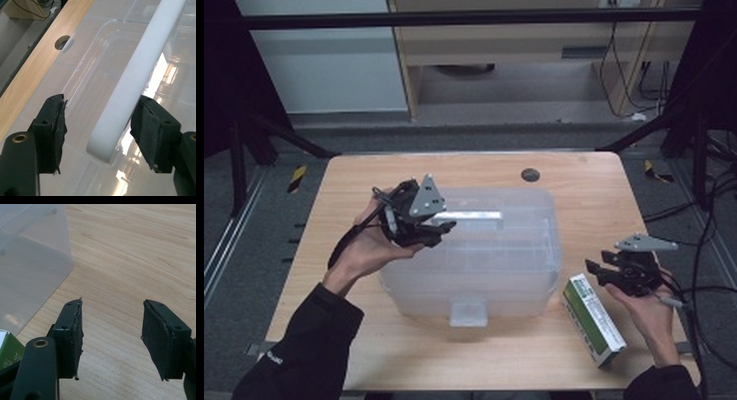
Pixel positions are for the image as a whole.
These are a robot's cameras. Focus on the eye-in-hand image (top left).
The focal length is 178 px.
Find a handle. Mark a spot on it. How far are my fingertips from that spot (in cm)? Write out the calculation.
Where the fingertips would meet: at (95, 109), depth ≈ 11.4 cm
Handle: at (135, 77), depth ≈ 8.5 cm
Forward = object depth − fingertip depth = 8.5 − 11.4 = -2.9 cm
Right of the fingertips ≈ 1.7 cm
Down from the fingertips ≈ -1.7 cm
Straight-line distance = √(forward² + right² + down²) = √((-2.9)² + 1.7² + (-1.7)²) = 3.8 cm
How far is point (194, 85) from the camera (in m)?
0.292
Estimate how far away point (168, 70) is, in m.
0.321
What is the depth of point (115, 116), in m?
0.079
